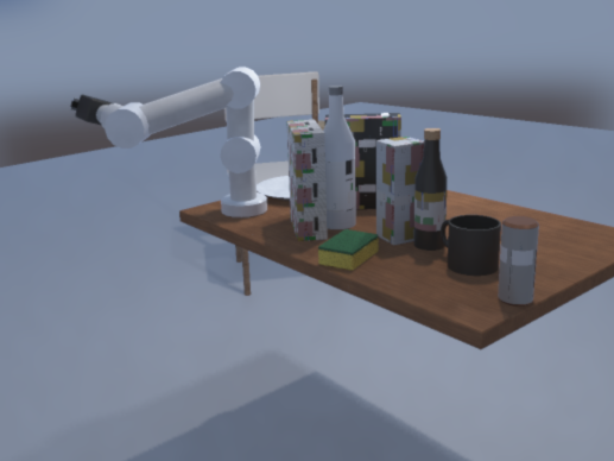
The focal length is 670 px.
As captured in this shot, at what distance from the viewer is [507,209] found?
5.104 ft

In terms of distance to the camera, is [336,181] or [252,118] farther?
[252,118]

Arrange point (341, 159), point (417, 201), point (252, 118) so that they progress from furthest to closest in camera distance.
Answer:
point (252, 118) > point (341, 159) > point (417, 201)

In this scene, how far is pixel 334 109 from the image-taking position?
1.399 meters

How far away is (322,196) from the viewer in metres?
1.372

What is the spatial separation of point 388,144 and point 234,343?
1.296 m

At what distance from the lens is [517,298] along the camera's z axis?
1.081 m

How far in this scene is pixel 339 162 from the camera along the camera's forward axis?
1.412 meters

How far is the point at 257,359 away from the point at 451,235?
4.063 feet

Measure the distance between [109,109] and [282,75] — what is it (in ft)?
5.251

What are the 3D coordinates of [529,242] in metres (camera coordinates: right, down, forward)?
(0.335, 0.018, 1.051)

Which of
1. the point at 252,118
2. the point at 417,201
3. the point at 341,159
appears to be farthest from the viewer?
the point at 252,118

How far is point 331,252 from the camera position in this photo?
4.105 ft

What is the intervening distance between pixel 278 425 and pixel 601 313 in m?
1.346

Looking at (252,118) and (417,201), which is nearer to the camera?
(417,201)

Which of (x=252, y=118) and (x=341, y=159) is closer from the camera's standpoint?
(x=341, y=159)

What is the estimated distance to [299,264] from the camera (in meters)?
1.307

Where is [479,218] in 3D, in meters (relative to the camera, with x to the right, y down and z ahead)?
(0.313, -0.023, 1.256)

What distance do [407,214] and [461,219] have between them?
0.126 m

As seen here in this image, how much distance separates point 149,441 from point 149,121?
964 millimetres

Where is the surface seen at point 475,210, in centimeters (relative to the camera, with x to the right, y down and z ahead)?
(37.9, -4.5, 155.5)

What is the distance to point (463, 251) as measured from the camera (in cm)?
119.8

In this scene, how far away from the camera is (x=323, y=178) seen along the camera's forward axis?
136.0 centimetres
